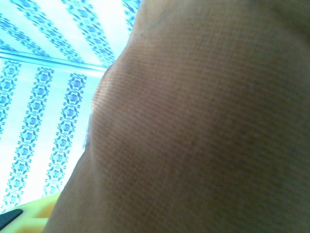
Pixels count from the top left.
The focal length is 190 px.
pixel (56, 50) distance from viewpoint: 0.670 meters
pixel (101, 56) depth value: 0.651 meters
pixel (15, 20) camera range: 0.521 meters
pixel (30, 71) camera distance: 0.763 meters
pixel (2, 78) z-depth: 0.756 meters
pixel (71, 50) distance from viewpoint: 0.646 meters
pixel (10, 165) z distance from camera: 0.717 meters
